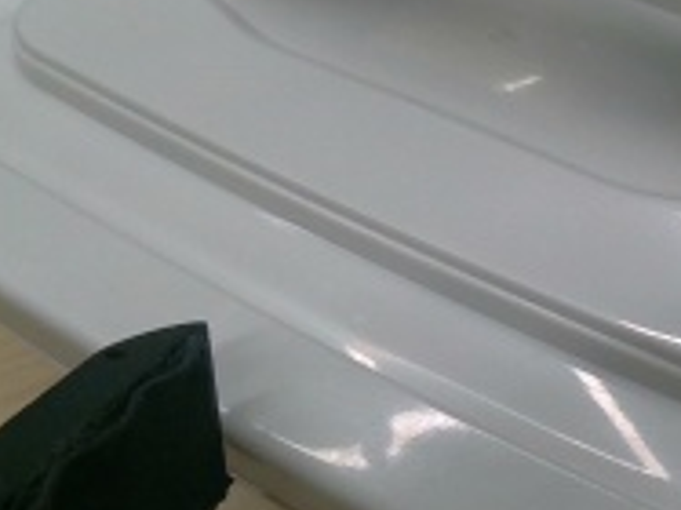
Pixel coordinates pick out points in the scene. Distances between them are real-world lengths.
distance from the spot at [464, 500] to the spot at [125, 304]?
That's roughly 2.2 inches.

distance from the spot at [162, 162] to the spot at [253, 431]?
That's roughly 2.7 inches.

distance from the spot at [591, 340] to the spot at [617, 202]?
That's roughly 1.3 inches.

